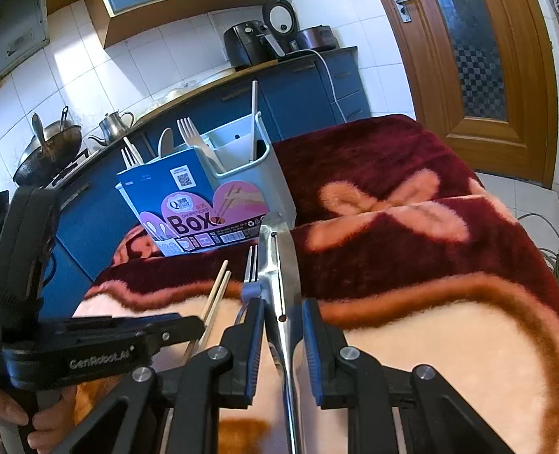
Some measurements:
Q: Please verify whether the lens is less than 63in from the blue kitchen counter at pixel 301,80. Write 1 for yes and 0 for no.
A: 1
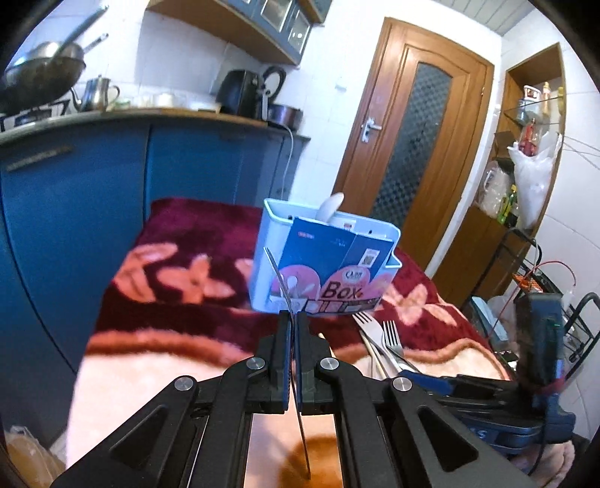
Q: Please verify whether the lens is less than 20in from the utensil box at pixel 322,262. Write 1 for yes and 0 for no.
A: 1
